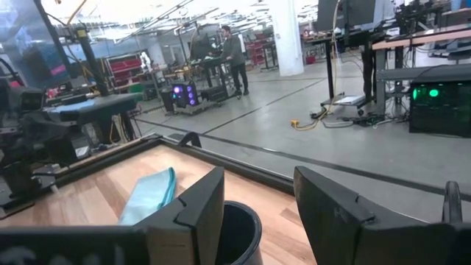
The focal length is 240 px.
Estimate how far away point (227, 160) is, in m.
0.56
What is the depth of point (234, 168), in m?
0.52
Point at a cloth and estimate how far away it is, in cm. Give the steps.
Location: (152, 193)
Edges: (124, 209), (175, 178)
Size in pixels = √((175 - 124)² + (209 - 178)²) = 60 px
Actual size ≈ 11.2 cm
Distance from the camera = focal length × actual size / size in pixels = 240 × 11.2 / 60 = 44.8 cm
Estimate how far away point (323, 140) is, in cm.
263.5
